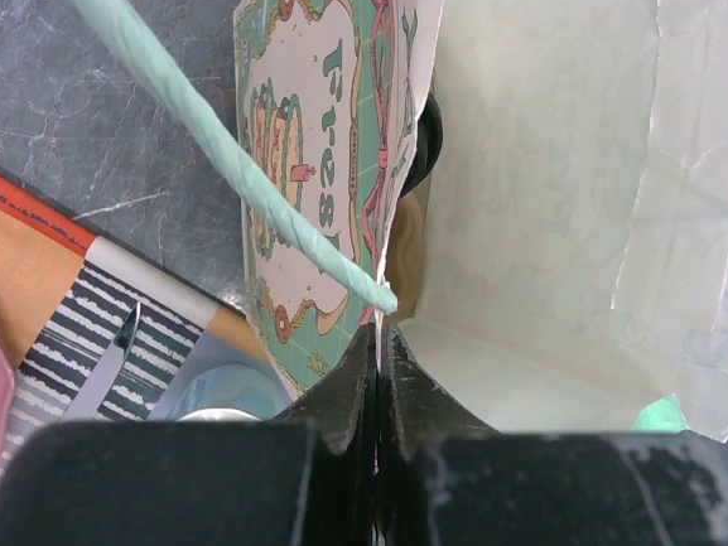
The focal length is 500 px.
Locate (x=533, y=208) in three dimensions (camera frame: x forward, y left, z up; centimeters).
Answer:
(25.4, -8.8, 3.4)

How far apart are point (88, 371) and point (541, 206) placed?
0.324 meters

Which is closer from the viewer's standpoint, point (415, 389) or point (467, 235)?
point (415, 389)

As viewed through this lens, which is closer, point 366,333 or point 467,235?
point 366,333

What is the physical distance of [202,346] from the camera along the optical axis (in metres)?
0.368

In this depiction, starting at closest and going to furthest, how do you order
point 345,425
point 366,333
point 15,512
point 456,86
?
1. point 15,512
2. point 345,425
3. point 366,333
4. point 456,86

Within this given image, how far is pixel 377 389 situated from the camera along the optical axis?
99 millimetres

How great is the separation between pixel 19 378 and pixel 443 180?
32.3cm

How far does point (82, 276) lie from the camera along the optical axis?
349 millimetres

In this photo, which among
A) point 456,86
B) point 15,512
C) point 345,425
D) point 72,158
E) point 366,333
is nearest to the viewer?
point 15,512

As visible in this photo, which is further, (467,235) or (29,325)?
(29,325)

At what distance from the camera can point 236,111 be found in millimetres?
353

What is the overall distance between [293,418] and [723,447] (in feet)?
1.793

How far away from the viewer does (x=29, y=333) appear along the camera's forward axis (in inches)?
13.73

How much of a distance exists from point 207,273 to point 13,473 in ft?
1.139

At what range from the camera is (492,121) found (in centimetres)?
27.6

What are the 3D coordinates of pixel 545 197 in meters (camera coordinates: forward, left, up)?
(0.247, -0.092, 0.038)

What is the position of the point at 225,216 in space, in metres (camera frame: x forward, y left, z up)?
(0.365, 0.101, 0.042)

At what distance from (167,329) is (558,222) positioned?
0.276 m

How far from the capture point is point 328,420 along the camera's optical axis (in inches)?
3.11

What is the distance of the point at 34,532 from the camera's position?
3.0 cm

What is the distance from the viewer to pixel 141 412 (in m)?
0.368

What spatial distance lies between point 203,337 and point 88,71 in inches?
7.81
